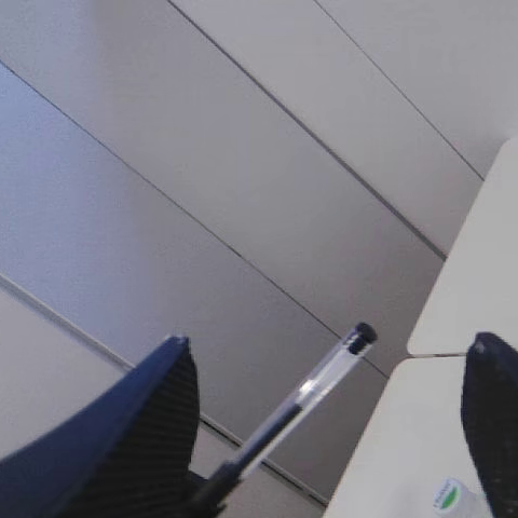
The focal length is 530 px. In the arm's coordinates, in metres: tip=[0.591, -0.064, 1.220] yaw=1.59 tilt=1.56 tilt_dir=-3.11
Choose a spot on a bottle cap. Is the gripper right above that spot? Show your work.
Bottle cap: pixel (447, 499)
Where the gripper would land: right of the image
Error right in the image ≈ -0.145 m
Error up in the image ≈ 0.208 m
Image right, in the arm's axes = (cos(yaw), sin(yaw)) = (cos(1.59), sin(1.59)) = (-0.019, 1.000)
Image up, in the arm's axes = (-sin(yaw), cos(yaw)) = (-1.000, -0.019)
Move = error right × image right + error up × image up = -0.145 × (-0.019, 1.000) + 0.208 × (-1.000, -0.019) = (-0.205, -0.149) m
New position = tip + move = (0.591, -0.064) + (-0.205, -0.149) = (0.386, -0.213) m
Distance to move = √((-0.205)² + (-0.149)²) = 0.253 m
Lined up (within 0.02 m)? 0.253 ≥ 0.02, so no
